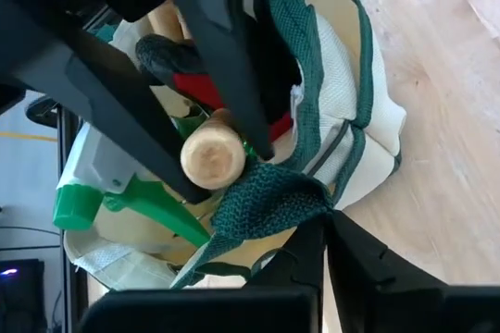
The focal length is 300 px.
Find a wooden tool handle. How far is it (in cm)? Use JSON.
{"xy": [213, 160], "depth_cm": 8.6}
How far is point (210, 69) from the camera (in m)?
0.084
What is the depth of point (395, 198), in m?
0.218
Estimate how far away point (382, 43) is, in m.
0.244
